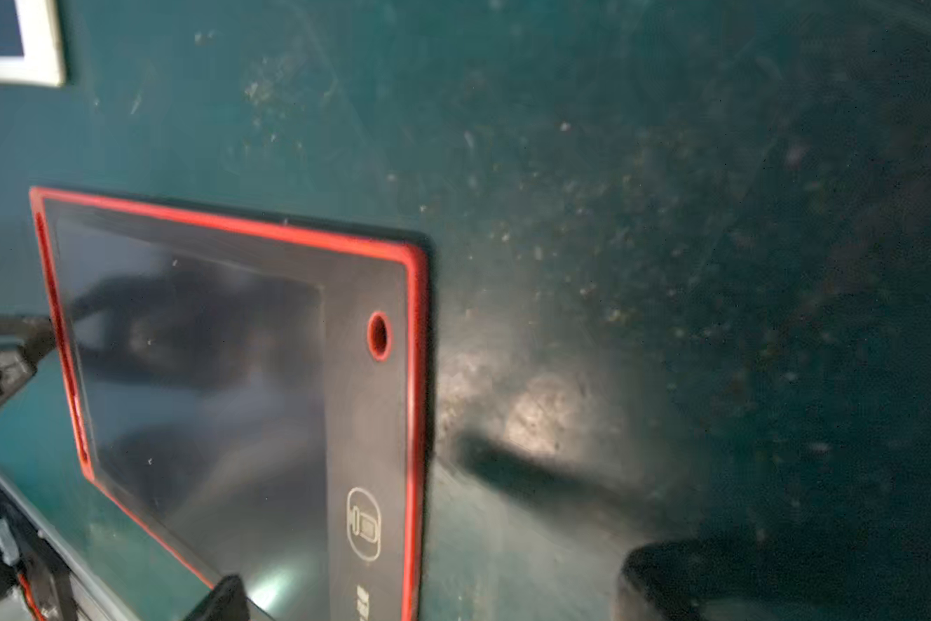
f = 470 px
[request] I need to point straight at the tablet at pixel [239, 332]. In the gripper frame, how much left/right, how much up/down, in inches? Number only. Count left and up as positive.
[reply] [2.3, 0.9]
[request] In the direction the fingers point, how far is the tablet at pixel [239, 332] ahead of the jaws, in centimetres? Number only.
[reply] 7.4
